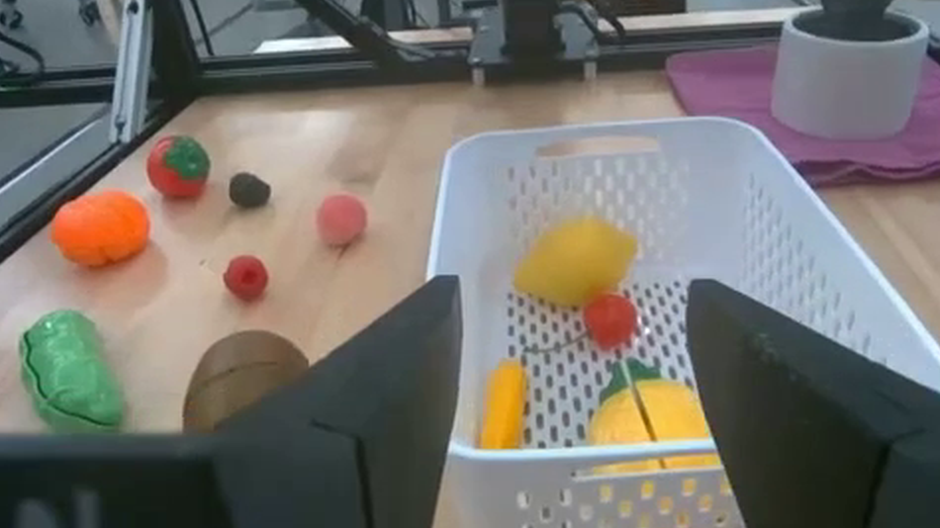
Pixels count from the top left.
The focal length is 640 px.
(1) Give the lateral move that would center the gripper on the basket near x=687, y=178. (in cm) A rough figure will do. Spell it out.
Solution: Eight centimetres to the right
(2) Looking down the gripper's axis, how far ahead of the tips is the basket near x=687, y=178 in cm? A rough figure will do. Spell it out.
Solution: Twenty-two centimetres
